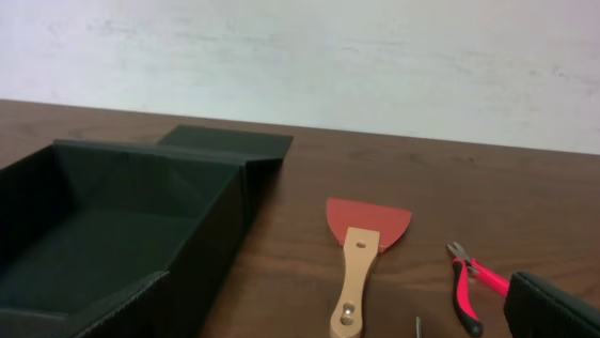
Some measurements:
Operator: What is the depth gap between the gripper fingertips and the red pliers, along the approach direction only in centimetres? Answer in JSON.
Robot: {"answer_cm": 20.0}
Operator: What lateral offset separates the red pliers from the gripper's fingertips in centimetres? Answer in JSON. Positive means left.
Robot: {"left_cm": -12.3}
